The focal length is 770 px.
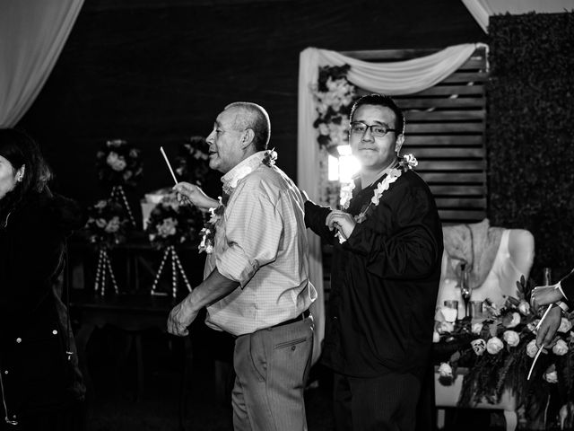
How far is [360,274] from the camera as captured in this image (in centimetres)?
269

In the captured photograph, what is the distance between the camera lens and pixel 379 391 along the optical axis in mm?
2594

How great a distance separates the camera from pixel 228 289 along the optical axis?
2646 mm

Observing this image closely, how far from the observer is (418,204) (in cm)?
264

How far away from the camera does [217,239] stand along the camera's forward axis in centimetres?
290

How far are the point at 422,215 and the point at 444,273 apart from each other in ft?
8.74

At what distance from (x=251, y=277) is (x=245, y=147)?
1.72ft

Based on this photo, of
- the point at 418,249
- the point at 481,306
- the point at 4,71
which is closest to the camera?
the point at 418,249

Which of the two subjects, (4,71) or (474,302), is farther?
(4,71)

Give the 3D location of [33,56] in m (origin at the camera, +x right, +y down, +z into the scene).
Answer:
(-2.14, -1.35, 6.48)

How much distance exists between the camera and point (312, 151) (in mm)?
6055

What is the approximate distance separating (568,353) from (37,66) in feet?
16.1

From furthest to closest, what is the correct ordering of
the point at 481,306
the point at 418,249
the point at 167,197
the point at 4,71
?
1. the point at 4,71
2. the point at 167,197
3. the point at 481,306
4. the point at 418,249

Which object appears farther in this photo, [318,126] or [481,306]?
[318,126]

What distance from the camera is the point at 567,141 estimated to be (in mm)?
5719

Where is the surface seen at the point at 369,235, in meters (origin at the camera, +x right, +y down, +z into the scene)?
(0.28, 0.07, 2.56)

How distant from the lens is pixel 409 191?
266 cm

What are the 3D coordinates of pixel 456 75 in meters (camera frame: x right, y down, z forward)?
(1.34, -1.10, 6.07)

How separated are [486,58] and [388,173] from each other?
11.9 ft

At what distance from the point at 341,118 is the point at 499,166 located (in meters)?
1.25

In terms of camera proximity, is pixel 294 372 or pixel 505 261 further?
pixel 505 261

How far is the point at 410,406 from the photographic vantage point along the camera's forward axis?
2.62 meters

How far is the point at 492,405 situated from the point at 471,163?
2655mm
